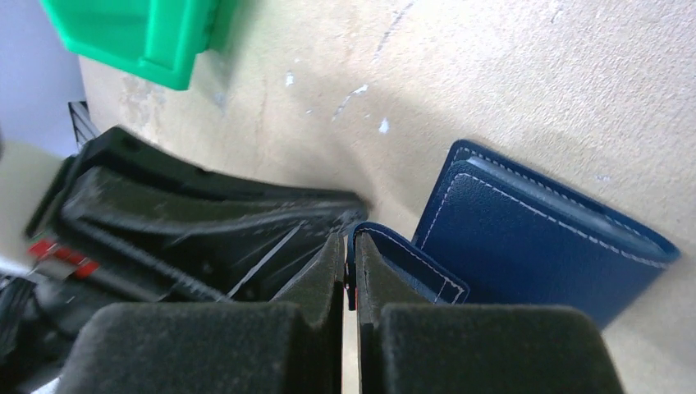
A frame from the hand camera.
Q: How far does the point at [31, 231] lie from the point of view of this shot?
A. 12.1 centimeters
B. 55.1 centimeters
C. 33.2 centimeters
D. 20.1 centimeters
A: A.
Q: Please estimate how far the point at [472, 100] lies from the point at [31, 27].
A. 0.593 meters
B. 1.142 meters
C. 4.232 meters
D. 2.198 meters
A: A.
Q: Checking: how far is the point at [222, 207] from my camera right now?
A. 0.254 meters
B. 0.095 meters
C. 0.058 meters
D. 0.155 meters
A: D.
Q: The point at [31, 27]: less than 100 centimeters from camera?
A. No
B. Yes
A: B.
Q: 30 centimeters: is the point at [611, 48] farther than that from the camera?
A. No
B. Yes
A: A.
